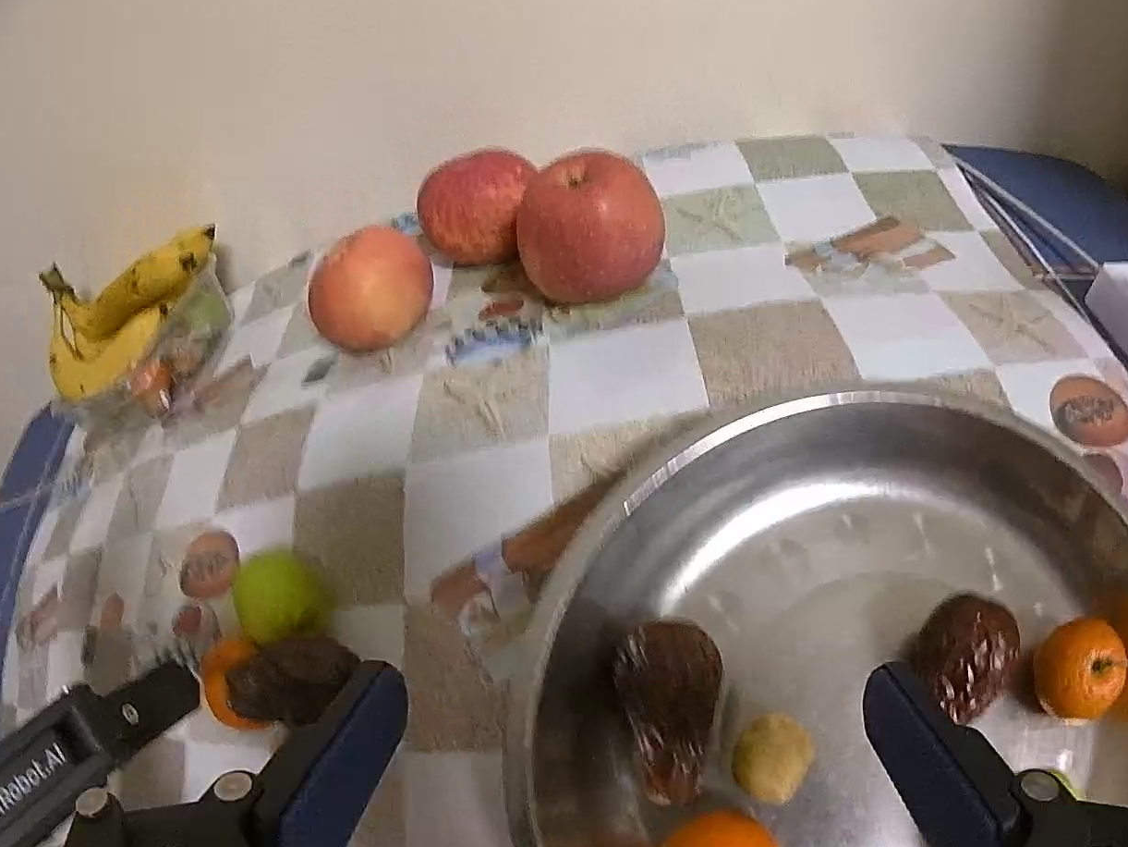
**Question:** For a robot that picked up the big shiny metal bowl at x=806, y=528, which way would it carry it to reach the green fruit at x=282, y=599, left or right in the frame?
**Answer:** Left.

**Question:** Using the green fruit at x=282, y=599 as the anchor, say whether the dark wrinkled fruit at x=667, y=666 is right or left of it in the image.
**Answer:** Right.

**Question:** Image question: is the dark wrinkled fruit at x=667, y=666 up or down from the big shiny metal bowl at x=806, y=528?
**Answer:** Down.

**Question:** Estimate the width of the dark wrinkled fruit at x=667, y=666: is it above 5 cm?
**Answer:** Nope.

